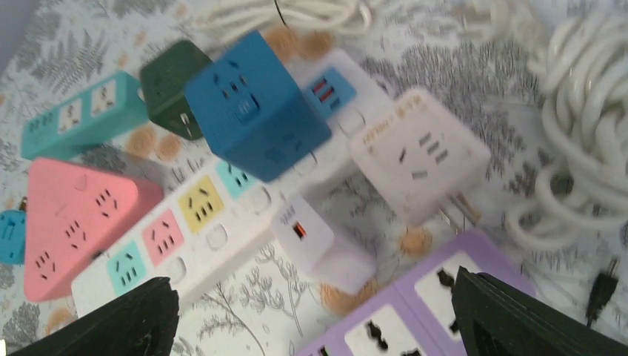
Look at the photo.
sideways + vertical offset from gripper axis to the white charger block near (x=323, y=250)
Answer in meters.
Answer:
right: 0.001 m and down: 0.033 m
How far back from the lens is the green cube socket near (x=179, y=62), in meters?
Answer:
~0.253 m
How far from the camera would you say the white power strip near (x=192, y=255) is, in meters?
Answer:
~0.234 m
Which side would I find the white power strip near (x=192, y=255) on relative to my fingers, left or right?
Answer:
left
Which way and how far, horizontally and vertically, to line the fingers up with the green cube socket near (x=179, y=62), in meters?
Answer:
left: 0.116 m and up: 0.048 m
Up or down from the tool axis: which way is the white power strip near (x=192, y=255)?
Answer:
down
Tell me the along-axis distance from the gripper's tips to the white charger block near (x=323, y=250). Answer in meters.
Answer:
~0.063 m
